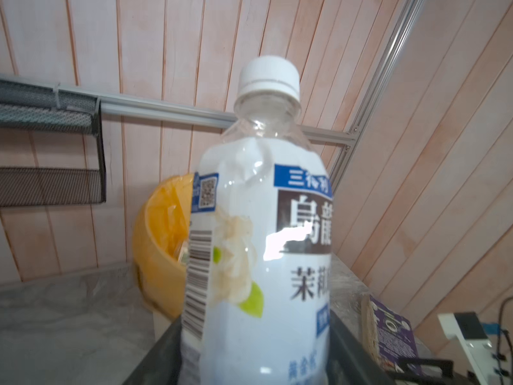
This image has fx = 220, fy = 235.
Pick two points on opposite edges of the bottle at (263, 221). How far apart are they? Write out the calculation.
Actual span ≈ 5.0 cm
Opposite edges: (191, 218), (330, 224)
Span in pixels = √((330 - 191)² + (224 - 218)²) = 139 px
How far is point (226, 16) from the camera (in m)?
0.44
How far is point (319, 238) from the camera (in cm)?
7.4
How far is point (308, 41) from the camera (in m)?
0.54
